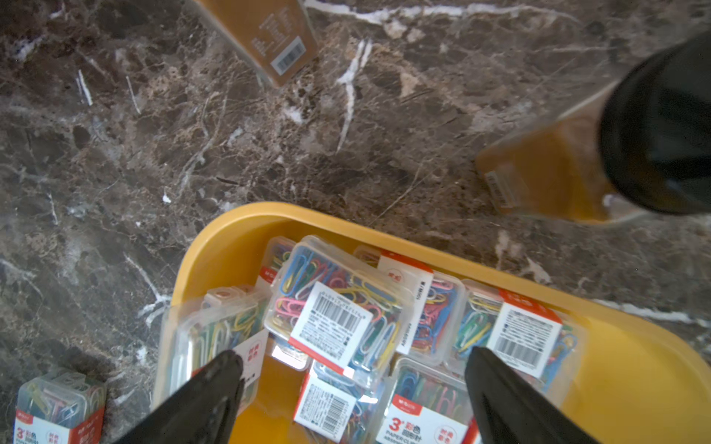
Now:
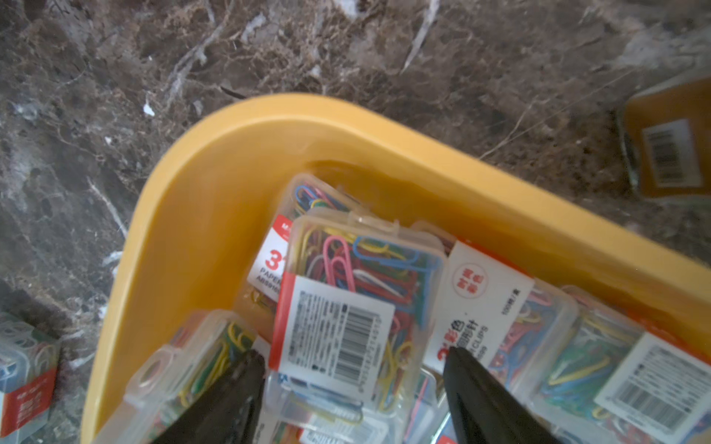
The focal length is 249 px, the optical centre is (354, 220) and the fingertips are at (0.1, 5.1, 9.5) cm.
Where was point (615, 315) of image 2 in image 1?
[485, 293]
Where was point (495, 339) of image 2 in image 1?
[415, 317]
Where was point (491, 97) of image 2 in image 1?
[396, 162]
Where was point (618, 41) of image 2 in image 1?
[467, 118]
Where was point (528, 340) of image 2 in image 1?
[441, 315]
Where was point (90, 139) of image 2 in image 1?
[124, 225]
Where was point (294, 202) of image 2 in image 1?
[273, 256]
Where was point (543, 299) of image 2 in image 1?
[444, 286]
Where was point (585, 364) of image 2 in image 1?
[478, 330]
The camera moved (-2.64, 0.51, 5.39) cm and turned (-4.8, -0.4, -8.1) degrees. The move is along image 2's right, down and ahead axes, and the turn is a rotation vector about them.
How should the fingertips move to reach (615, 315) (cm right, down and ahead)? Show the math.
In image 1: (485, 293)
Lens distortion: small
Without the rotation = (485, 293) rotated by (4.8, 0.4, 8.1) degrees = (474, 288)
Disparity in x = 474 - 615 = -141 px
Pixels from centre = 474 - 354 = 120 px
Depth = (focal length * move right - pixels from centre * move ahead) / disparity = (249 * (-2.64) - 120 * 5.39) / (-141) = (-657.36 - 646.8) / (-141) = -1304.16 / (-141) = 9.2 cm
Right of the camera: about 9.7 cm
Down from the camera: about 3.3 cm
Offset = (right, down, depth) - fingertips = (9.7, 3.3, 9.2) - (0.1, 5.1, 9.5) = (9.6, -1.8, -0.3) cm
Between the fingers? no
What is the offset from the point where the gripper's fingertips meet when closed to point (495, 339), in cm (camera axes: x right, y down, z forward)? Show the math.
In image 1: (415, 317)
Lens distortion: small
Without the rotation = (415, 317) rotated by (4.8, 0.4, 8.1) degrees = (403, 301)
Disparity in x = 403 - 495 = -92 px
Pixels from centre = 403 - 354 = 49 px
Depth = (focal length * move right - pixels from centre * move ahead) / disparity = (249 * (-2.64) - 49 * 5.39) / (-92) = (-657.36 - 264.11) / (-92) = -921.47 / (-92) = 10.0 cm
Right of the camera: about 5.7 cm
Down from the camera: about 4.5 cm
Offset = (right, down, depth) - fingertips = (5.7, 4.5, 10.0) - (0.1, 5.1, 9.5) = (5.6, -0.6, 0.5) cm
Between the fingers? no
